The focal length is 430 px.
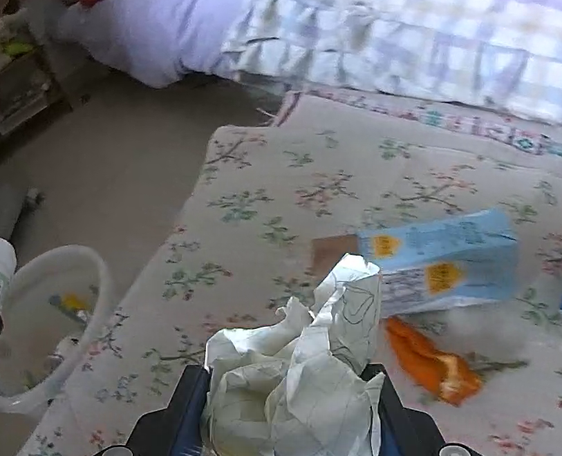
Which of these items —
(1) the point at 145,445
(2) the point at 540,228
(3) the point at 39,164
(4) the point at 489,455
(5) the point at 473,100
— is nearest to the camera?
(1) the point at 145,445

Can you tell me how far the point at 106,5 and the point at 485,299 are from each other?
52.09 inches

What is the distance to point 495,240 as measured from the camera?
21.2cm

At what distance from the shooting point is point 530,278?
0.251m

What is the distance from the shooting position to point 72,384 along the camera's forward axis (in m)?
0.276

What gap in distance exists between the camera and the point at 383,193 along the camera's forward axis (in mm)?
335

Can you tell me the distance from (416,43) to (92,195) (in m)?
0.925

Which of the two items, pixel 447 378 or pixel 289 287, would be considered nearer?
pixel 447 378

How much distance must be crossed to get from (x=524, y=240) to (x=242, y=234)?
21.8cm

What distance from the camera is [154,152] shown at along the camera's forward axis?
110.7cm

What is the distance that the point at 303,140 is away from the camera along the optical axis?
401mm

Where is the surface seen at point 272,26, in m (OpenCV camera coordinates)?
(-0.011, -0.245, 0.477)

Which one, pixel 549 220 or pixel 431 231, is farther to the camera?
pixel 549 220

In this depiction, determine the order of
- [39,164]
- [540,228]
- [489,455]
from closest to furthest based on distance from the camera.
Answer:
[489,455] < [540,228] < [39,164]

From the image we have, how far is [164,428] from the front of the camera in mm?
82

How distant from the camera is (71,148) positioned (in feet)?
4.261

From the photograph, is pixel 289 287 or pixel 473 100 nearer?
pixel 289 287

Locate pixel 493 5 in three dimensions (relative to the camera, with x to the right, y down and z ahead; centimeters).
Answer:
(18.7, -20.4, 30.9)

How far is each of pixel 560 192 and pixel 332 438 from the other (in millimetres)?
305

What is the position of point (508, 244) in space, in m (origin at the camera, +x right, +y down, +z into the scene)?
(0.123, 0.007, 0.208)

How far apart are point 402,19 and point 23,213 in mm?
1151

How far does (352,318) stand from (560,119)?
283 mm

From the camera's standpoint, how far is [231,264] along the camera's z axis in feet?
1.055
